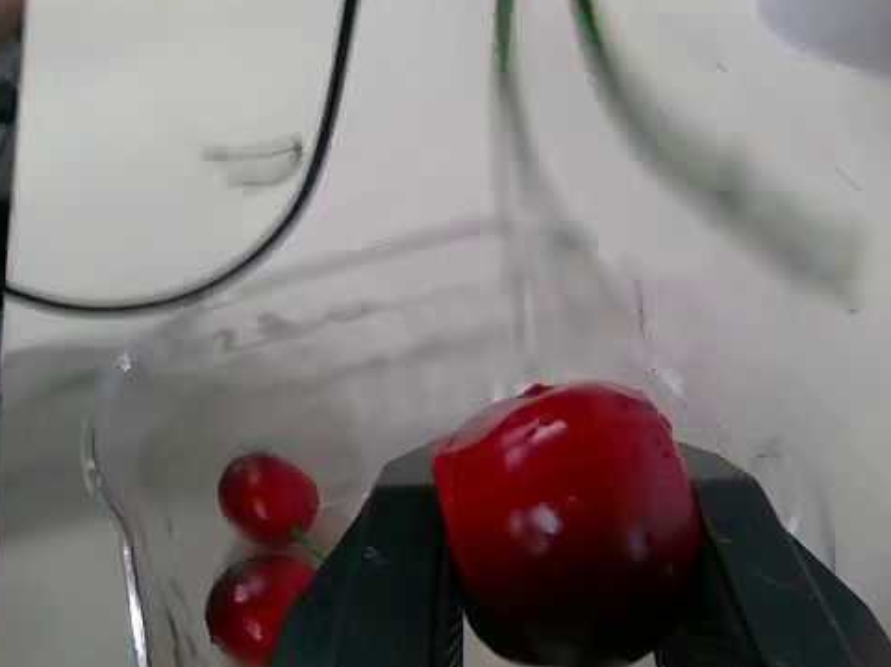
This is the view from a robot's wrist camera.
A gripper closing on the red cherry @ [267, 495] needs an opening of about 3.1 cm.
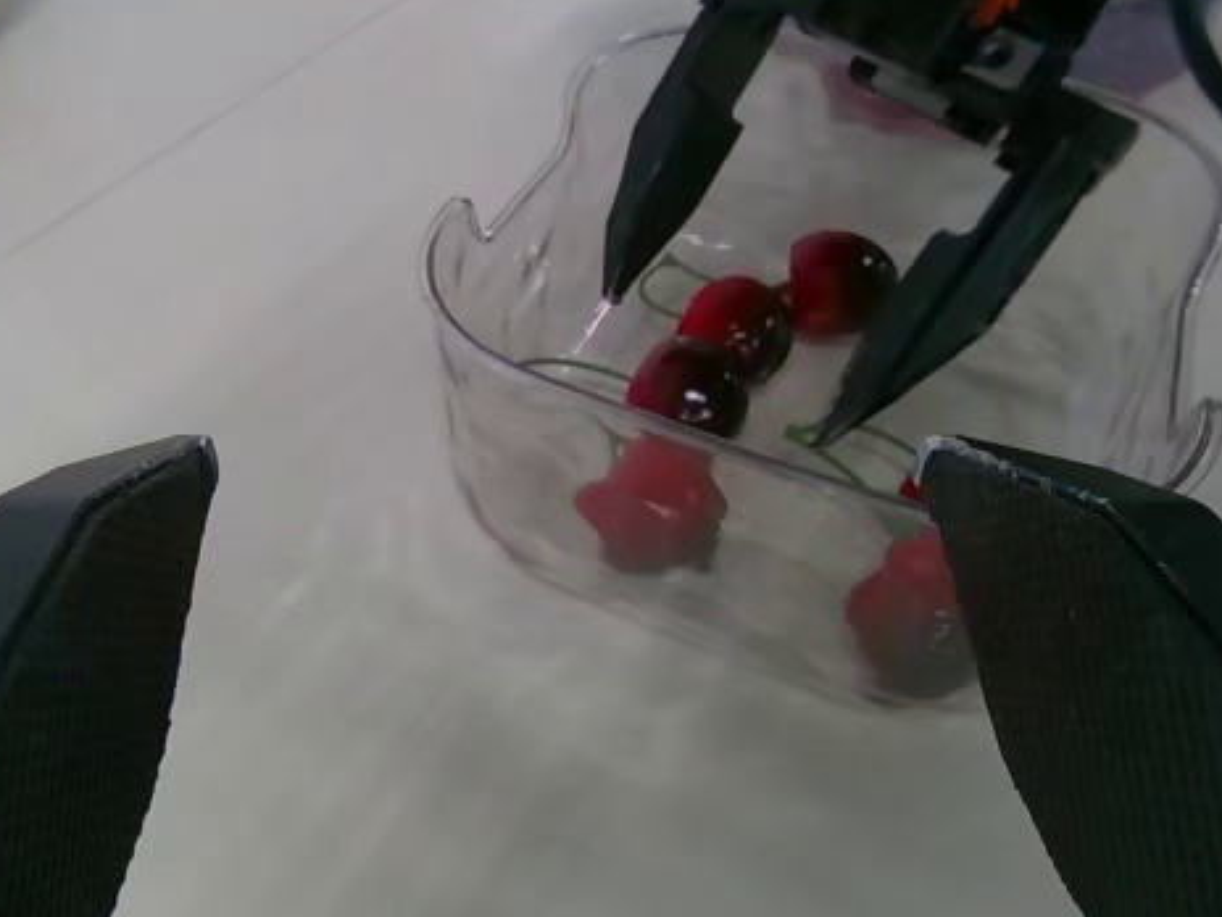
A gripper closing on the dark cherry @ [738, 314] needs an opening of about 2.9 cm.
